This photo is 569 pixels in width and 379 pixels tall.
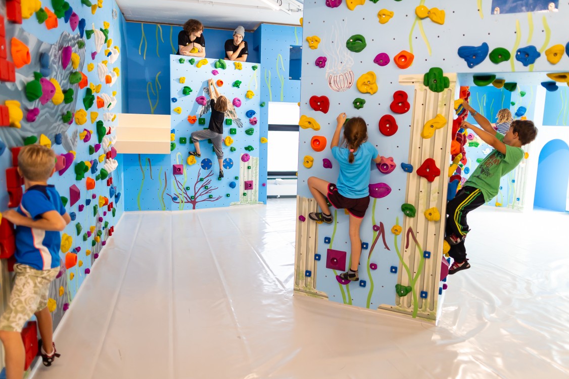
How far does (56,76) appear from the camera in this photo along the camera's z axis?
259cm

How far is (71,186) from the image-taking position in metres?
2.92

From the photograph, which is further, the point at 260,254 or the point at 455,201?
the point at 260,254

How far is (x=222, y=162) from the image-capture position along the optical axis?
6.37m

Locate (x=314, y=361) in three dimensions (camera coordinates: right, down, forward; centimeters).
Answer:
(17, 98, 243)

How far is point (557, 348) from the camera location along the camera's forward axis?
2.65 meters

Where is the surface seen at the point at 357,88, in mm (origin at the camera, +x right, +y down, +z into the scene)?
(514, -717, 2991)

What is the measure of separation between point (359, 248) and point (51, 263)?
6.36 feet

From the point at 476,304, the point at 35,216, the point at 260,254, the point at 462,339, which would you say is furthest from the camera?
the point at 260,254

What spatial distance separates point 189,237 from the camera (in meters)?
4.86

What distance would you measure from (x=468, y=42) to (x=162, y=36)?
5.13 m

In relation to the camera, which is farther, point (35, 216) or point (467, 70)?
point (467, 70)

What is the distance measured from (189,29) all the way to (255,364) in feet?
16.1

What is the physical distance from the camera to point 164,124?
598 centimetres

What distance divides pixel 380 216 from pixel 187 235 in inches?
103

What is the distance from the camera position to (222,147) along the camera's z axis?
6.30 metres

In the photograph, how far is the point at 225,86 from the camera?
618 centimetres

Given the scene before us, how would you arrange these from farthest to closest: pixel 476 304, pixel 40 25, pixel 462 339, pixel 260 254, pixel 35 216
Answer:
pixel 260 254 > pixel 476 304 > pixel 462 339 > pixel 40 25 > pixel 35 216

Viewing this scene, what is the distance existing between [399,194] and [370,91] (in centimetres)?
75

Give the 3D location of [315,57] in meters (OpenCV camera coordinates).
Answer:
(0.23, -0.97, 3.09)

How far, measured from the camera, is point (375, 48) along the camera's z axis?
290 cm

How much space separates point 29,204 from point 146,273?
6.56ft
